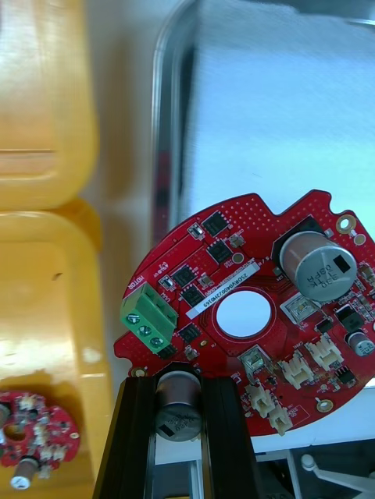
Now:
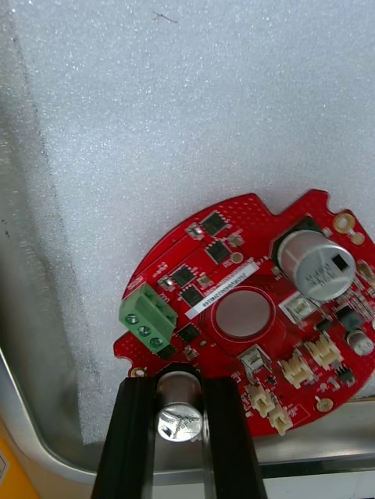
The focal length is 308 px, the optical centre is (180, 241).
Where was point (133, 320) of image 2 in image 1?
moved
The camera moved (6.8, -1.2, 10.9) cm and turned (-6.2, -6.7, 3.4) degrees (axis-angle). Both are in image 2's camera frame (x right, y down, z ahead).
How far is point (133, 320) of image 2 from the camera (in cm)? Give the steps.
Match in image 1: it moved, so can't triangulate
Estimated depth: about 10.0 cm
